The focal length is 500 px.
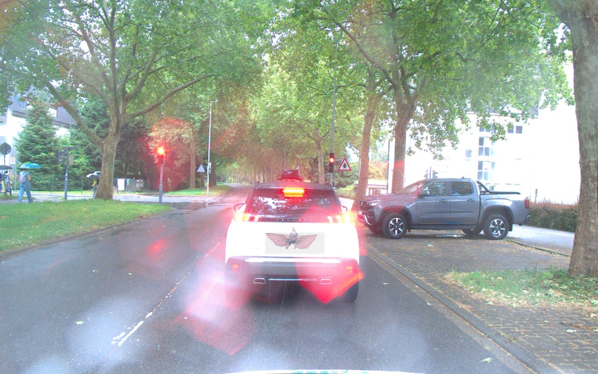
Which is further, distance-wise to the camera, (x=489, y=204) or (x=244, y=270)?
(x=489, y=204)

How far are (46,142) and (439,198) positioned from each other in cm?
4411

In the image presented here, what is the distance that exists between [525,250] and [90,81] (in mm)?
30793

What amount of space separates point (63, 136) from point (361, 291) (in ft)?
198

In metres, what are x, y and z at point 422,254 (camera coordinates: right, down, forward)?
(2.74, 1.55, 11.67)

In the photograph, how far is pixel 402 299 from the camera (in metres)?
6.08

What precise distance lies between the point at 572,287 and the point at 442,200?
8240 millimetres

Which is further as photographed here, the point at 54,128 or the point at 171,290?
the point at 54,128

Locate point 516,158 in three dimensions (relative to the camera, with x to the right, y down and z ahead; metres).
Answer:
(23.62, -2.67, 55.86)

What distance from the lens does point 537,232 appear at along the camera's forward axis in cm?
1766

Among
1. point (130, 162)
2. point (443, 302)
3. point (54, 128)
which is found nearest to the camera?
point (443, 302)

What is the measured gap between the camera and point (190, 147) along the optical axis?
6115 centimetres

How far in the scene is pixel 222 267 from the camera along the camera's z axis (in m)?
6.19

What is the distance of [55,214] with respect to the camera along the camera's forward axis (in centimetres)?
1717

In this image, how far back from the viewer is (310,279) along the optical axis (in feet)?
20.2

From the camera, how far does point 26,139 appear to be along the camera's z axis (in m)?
47.4

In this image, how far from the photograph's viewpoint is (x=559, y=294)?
6.99 meters

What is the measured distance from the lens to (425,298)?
6.19 meters

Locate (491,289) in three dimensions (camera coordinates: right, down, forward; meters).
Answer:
(2.68, 1.44, 7.21)

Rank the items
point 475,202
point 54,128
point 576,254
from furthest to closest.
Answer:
point 54,128
point 475,202
point 576,254

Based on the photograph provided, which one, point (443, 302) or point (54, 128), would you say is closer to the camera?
point (443, 302)

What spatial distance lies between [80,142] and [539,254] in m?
52.0

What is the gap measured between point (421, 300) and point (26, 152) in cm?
5001
